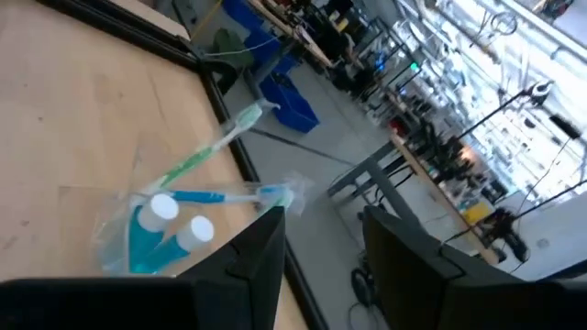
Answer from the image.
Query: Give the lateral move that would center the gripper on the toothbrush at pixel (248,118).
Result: Left by 0.058 metres
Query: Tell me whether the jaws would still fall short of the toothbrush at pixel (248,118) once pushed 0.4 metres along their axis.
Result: No
